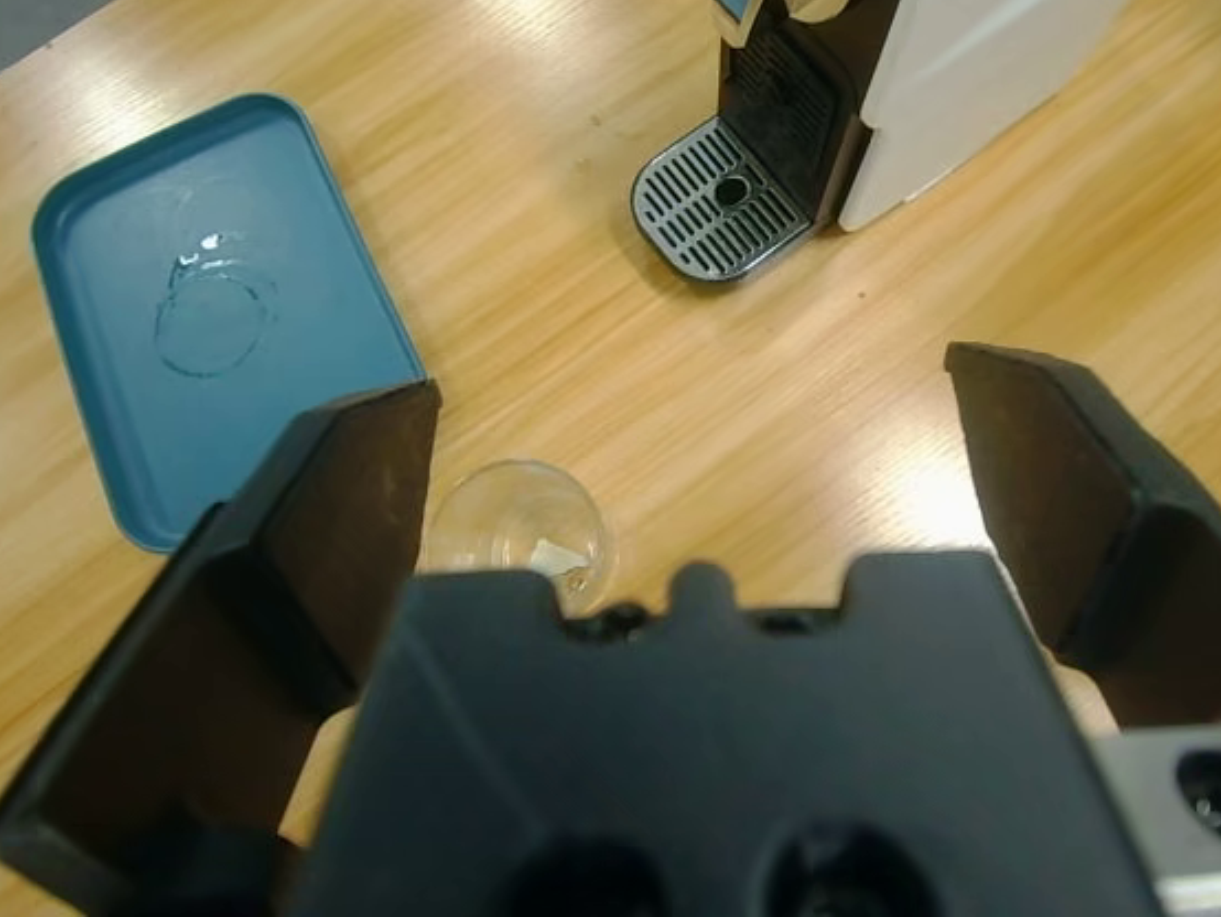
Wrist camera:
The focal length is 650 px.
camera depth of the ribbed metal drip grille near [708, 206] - 35 centimetres
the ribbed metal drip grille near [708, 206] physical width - 8 centimetres
